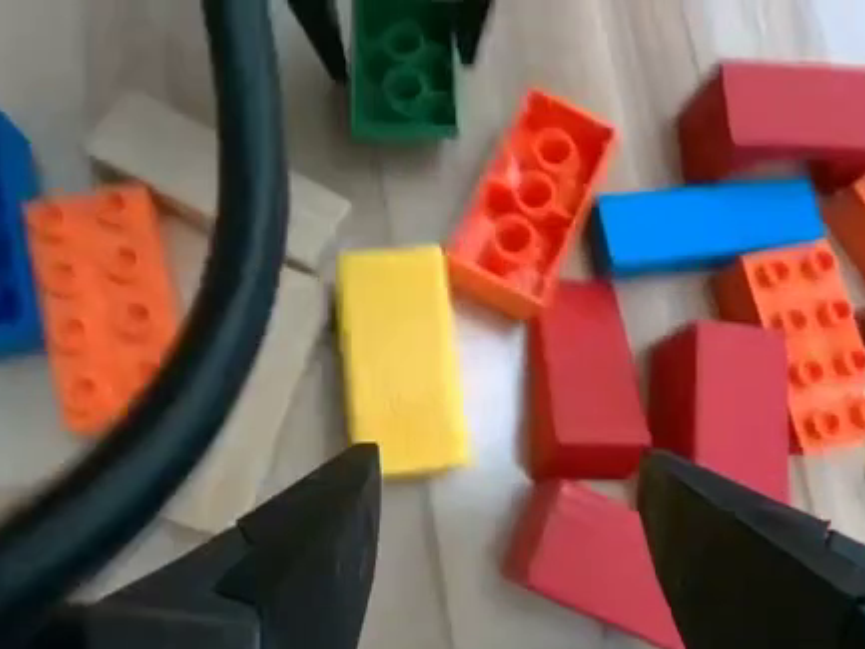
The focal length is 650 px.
[request] If this image were shown on a transparent display and viewed from its front, is the orange brick at (108, 296) to the left or right of the yellow block at (404, 406)?
A: right B: left
[reply] B
[request] Suppose the small blue block at (684, 228) stays put and the yellow block at (404, 406) gets nudged toward it. Seen from the camera, does the yellow block at (404, 406) slide left or right?
A: left B: right
[reply] B
[request] If the image were rotated 90 degrees clockwise, would the orange brick at (108, 296) be below or above the small blue block at (684, 228)?
A: below B: above
[reply] B
[request] Cropping in from just one edge, from which edge, bottom or top, would the red block at (592, 438) survive longer than the orange brick at (108, 296)?
A: bottom B: top
[reply] B
[request] If the picture loses rows of pixels from its top, does the orange brick at (108, 296) outlast the yellow block at (404, 406)?
A: no B: yes
[reply] A
